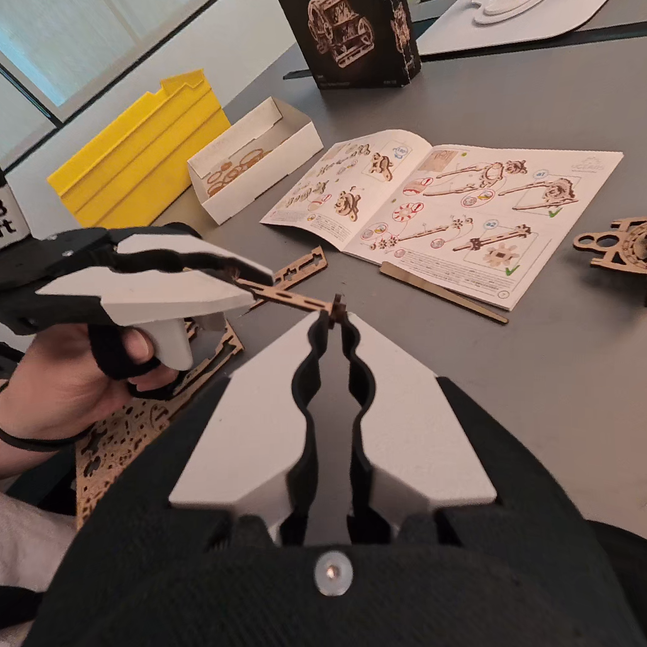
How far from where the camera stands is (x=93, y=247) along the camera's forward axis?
19.9 cm

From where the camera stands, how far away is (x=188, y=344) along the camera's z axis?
7.04 inches

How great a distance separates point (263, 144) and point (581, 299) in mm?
498

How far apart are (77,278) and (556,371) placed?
243mm

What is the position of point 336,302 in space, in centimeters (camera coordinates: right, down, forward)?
(0.7, -0.9, 15.4)

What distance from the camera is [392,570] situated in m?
0.048

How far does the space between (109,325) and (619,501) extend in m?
0.243

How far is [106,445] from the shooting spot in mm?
296

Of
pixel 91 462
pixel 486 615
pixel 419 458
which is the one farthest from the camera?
pixel 91 462

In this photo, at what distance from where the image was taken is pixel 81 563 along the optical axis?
0.055m

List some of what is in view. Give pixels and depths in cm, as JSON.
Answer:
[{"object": "grey table", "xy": [544, 373], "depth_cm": 16.8}, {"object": "open booklet", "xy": [449, 209], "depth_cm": 26.7}, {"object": "dark box", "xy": [350, 15], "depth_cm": 40.6}, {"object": "yellow bin", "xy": [135, 158], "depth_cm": 51.6}, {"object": "thin wooden strip", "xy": [441, 292], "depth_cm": 22.3}]

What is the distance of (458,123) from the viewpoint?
33.0 centimetres

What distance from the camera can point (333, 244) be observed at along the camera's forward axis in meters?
0.302

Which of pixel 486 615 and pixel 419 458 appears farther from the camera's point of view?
pixel 419 458

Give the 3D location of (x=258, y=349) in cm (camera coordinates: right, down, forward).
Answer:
(-5.3, 2.2, 28.0)

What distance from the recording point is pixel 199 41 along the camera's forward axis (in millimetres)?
2518

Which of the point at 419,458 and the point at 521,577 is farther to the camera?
the point at 419,458

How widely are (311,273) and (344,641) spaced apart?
27.2 cm
